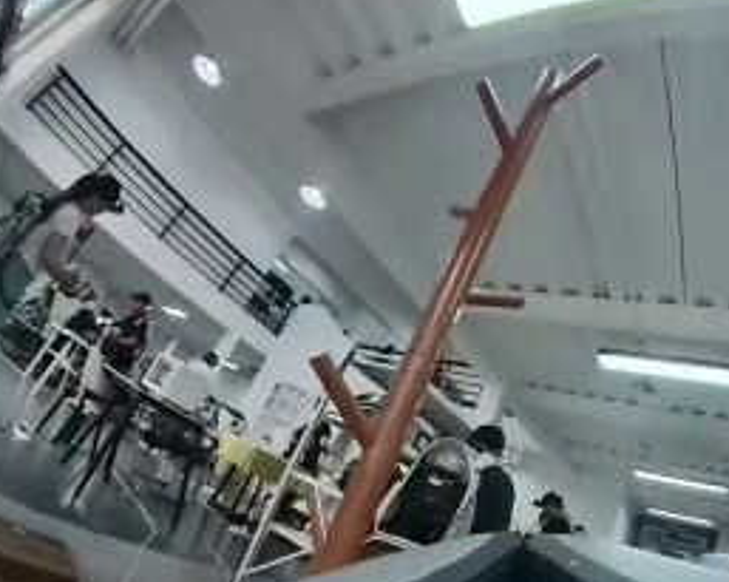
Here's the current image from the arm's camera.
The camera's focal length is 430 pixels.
Q1. Depth reading at point (503, 231) in m? Just the number.
A1. 2.78

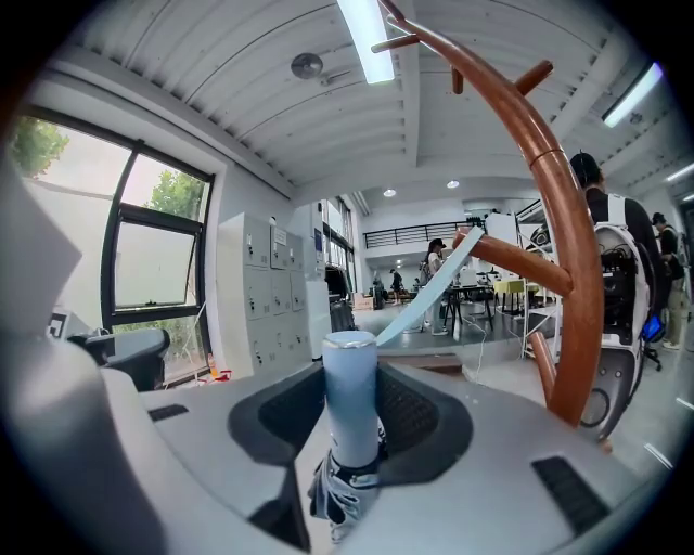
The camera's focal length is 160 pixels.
Q2. Depth reading at point (342, 181) in m? Just the number.
A2. 2.27

